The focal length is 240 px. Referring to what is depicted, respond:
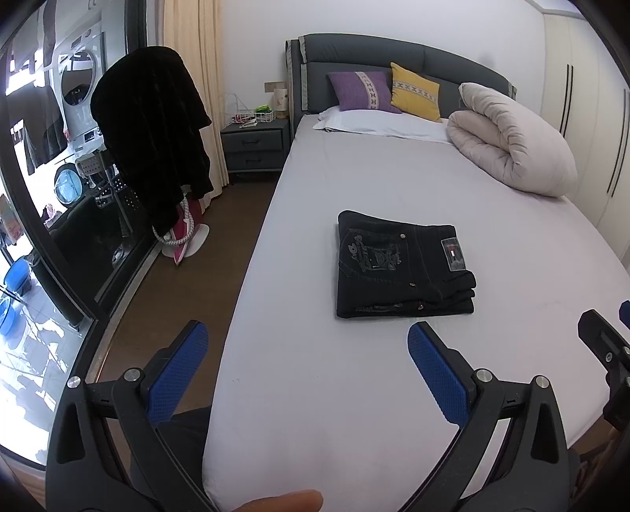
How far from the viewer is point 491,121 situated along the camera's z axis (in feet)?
2.619

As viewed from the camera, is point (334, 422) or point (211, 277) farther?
point (211, 277)

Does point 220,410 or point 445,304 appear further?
point 445,304

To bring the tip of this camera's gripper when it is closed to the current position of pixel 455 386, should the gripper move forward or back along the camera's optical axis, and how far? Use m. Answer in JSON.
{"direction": "back", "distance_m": 0.072}

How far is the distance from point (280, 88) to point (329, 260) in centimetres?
174.8

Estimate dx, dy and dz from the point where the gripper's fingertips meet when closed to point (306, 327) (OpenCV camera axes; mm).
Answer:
(-8, 66, 204)

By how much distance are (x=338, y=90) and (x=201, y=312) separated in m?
1.496

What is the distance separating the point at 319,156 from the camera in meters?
0.909

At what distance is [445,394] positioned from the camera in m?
0.063

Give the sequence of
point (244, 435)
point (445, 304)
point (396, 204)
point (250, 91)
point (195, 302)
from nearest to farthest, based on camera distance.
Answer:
point (244, 435), point (445, 304), point (396, 204), point (195, 302), point (250, 91)

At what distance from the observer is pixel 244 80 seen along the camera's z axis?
1.521 m

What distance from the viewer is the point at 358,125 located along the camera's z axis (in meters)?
1.208

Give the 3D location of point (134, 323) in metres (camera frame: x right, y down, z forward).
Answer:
(-0.947, 0.354, 1.008)

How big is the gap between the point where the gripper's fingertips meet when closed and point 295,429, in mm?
179

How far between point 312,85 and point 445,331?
1754mm

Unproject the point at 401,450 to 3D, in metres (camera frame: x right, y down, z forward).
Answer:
(0.098, 0.213, 0.191)

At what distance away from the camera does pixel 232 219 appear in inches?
65.15

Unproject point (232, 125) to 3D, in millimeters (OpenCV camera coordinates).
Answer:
(-631, -1032, 1650)

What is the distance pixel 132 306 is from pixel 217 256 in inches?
23.98

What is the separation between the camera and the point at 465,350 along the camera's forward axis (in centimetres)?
28.4

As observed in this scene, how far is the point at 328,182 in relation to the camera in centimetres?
70.5

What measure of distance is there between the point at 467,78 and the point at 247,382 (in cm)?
229.6

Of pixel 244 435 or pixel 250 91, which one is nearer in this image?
pixel 244 435

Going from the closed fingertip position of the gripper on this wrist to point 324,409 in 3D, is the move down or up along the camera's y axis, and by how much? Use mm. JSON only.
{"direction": "down", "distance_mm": 139}

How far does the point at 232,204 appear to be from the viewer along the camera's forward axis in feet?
5.910

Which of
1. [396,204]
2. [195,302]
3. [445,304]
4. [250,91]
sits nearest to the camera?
[445,304]

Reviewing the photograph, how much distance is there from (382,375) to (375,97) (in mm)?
1561
